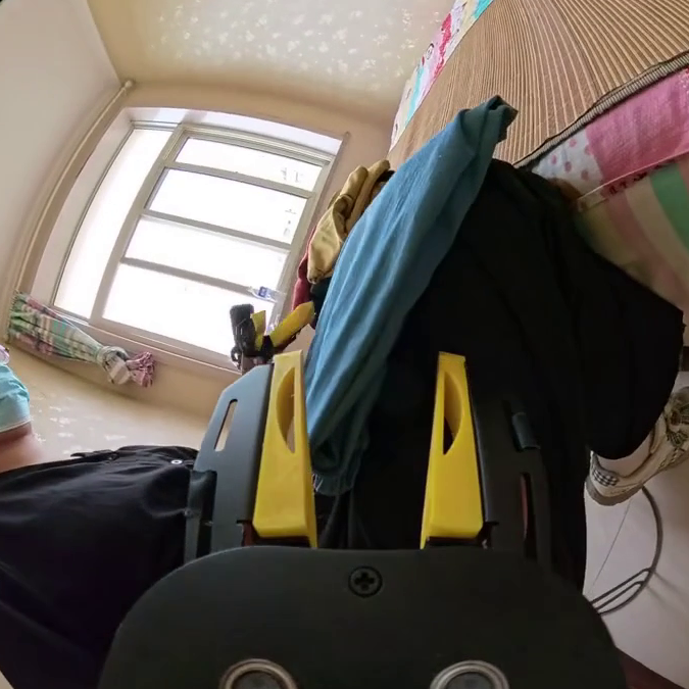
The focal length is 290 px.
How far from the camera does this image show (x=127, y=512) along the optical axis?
0.195m

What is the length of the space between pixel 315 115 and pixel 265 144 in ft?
1.423

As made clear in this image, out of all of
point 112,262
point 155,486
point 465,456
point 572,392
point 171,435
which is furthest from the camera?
point 112,262

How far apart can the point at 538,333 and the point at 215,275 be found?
1.970 meters

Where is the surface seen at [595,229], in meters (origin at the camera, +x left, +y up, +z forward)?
(-0.223, 0.109, 0.185)

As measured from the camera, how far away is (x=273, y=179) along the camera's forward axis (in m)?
1.900

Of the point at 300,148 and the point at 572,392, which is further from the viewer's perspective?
the point at 300,148

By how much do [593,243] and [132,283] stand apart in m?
2.334

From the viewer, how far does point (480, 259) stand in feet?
0.560

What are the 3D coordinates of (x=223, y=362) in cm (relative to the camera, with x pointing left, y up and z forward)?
(77.5, -11.0, 173.5)

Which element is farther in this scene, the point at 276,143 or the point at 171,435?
the point at 276,143

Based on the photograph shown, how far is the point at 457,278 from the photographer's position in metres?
0.172

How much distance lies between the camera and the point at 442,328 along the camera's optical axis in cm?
16.6

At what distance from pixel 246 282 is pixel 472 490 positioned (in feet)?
6.366

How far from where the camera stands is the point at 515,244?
0.170 meters

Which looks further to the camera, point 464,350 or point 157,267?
point 157,267

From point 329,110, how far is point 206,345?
191.8cm

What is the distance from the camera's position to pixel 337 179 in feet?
5.772

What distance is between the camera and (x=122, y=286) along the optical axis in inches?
66.78

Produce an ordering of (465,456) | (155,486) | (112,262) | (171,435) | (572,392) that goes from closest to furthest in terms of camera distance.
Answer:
(465,456) → (572,392) → (155,486) → (171,435) → (112,262)

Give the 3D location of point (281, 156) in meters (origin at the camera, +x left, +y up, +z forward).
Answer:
(0.500, 1.439, 1.920)

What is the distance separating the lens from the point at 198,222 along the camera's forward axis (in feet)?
5.840

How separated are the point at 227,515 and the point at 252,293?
1.849 m
